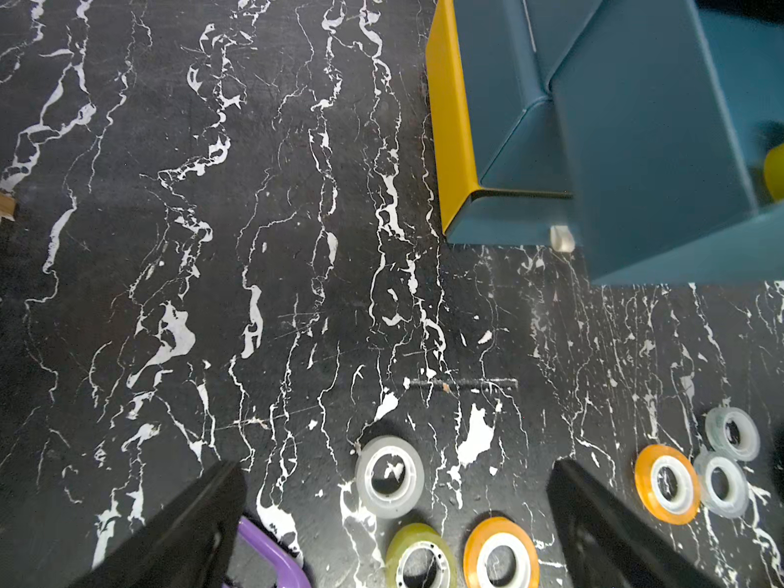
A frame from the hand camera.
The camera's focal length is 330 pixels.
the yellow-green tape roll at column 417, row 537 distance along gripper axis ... 64 mm
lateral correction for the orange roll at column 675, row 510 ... right
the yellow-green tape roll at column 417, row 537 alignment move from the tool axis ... right 12 mm, down 146 mm
